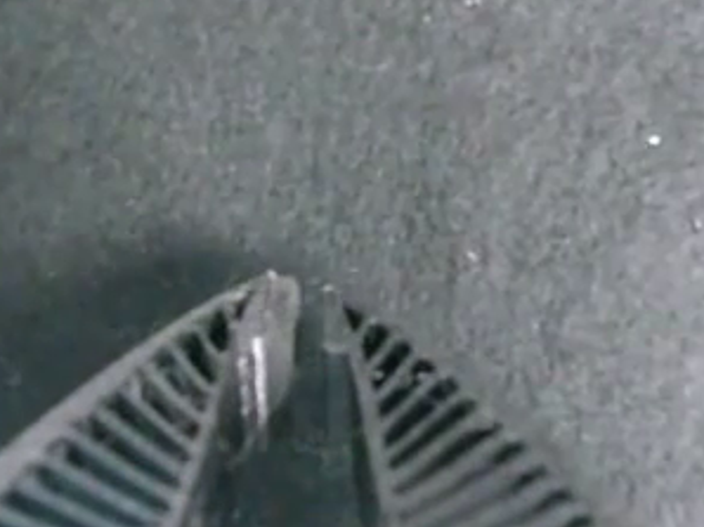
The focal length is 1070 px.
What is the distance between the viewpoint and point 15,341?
15.5 centimetres

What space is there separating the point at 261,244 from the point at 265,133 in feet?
0.05

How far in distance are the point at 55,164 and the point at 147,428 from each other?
0.06m

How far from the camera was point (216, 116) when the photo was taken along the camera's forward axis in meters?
0.15

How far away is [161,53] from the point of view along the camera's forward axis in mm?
151

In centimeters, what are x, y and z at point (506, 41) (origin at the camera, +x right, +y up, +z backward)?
(2.1, 3.0, -14.3)

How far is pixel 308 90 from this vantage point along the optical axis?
14.8 cm

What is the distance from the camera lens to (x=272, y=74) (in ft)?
0.49

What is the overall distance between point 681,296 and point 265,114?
0.06 meters

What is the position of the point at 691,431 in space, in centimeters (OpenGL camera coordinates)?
(4.3, -2.1, -13.9)

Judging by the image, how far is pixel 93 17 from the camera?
153mm

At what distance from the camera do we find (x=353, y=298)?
147 mm

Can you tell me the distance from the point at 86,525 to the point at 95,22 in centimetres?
8.3

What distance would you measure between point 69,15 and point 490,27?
0.06 meters

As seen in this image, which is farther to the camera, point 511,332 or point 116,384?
point 511,332

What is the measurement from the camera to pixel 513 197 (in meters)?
0.14

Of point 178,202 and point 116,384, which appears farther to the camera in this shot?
point 178,202

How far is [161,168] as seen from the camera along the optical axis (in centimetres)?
15.1

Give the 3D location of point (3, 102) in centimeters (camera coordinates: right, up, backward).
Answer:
(-5.1, 2.4, -15.6)

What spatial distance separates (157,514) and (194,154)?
0.214ft
